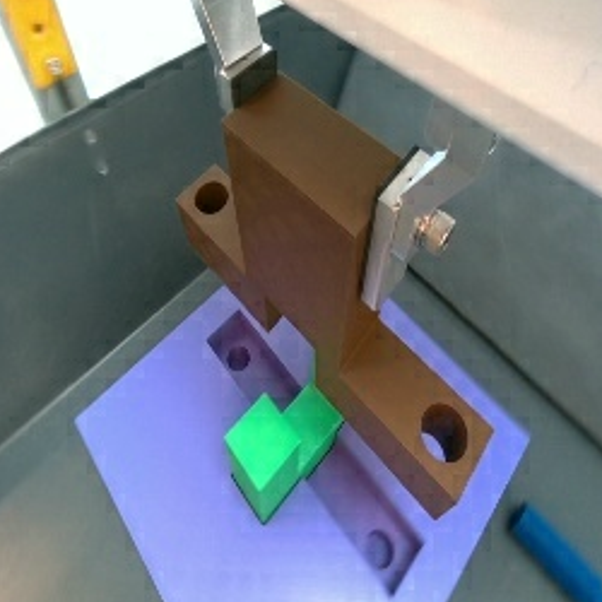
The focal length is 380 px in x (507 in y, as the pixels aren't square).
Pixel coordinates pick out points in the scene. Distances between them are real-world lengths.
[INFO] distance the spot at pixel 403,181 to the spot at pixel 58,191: 26.8 centimetres.
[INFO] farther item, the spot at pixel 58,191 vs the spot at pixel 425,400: The spot at pixel 58,191.
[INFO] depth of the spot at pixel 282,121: 13.0 centimetres.
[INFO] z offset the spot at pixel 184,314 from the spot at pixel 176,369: 8.6 centimetres.
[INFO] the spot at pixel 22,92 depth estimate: 31.1 centimetres.
